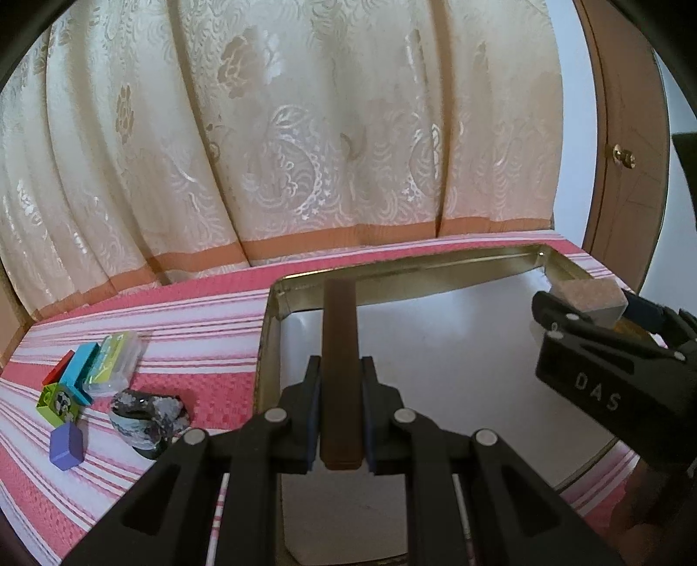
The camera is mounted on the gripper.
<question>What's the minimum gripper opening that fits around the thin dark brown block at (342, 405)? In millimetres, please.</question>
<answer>To fit around the thin dark brown block at (342, 405), the fingers should spread 16 millimetres.</answer>
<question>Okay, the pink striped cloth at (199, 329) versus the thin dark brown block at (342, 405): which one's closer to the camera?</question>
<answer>Of the pink striped cloth at (199, 329) and the thin dark brown block at (342, 405), the lower depth value goes to the thin dark brown block.</answer>
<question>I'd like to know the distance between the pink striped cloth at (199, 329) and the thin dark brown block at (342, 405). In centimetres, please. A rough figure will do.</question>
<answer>Going straight from the pink striped cloth at (199, 329) to the thin dark brown block at (342, 405) covers 22 centimetres.</answer>
